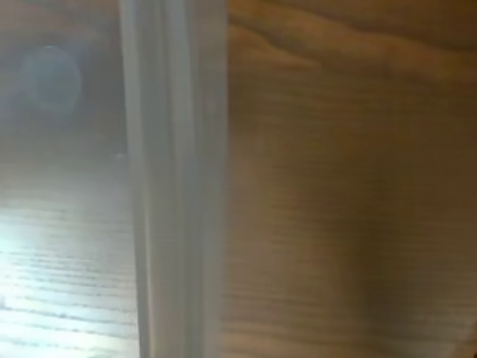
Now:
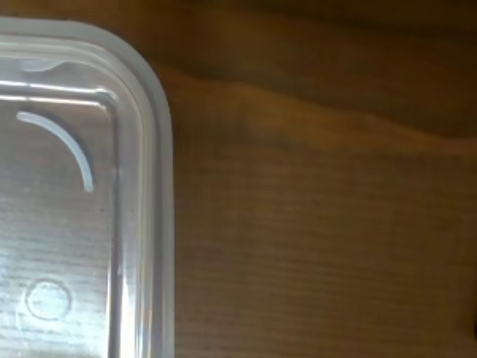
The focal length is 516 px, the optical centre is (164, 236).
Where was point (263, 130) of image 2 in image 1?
[398, 69]
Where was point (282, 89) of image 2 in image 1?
[415, 38]
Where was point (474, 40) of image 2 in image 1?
out of view
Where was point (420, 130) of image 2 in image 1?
out of view
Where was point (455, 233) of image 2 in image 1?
out of view
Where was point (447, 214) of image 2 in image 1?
out of view
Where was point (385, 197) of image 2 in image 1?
out of view
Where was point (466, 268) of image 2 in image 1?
out of view
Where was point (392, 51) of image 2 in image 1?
out of view
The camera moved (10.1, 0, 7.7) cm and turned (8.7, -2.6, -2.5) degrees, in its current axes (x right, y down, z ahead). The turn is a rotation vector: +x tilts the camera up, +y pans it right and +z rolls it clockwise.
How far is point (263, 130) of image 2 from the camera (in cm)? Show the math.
Same point in image 1: (398, 69)
Lens distortion: small
With the camera's turn undone = (398, 69) rotated by (-8.7, 2.6, 2.5) degrees = (423, 160)
Parallax in x = 423 − 263 = 160 px
Pixels from centre = 423 − 164 = 259 px
Depth = (focal length × move right − pixels from centre × move ahead) ÷ parallax = (516 × 10.1 − 259 × 7.7) ÷ 160 = (5211.6 − 1994.3) ÷ 160 = 3217.3 ÷ 160 = 20.1 cm
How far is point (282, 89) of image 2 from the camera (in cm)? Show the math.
Same point in image 1: (415, 38)
Lens distortion: small
With the camera's turn undone = (415, 38) rotated by (-8.7, 2.6, 2.5) degrees = (439, 131)
Parallax in x = 439 − 282 = 157 px
Pixels from centre = 439 − 164 = 275 px
Depth = (focal length × move right − pixels from centre × move ahead) ÷ parallax = (516 × 10.1 − 275 × 7.7) ÷ 157 = (5211.6 − 2117.5) ÷ 157 = 3094.1 ÷ 157 = 19.7 cm
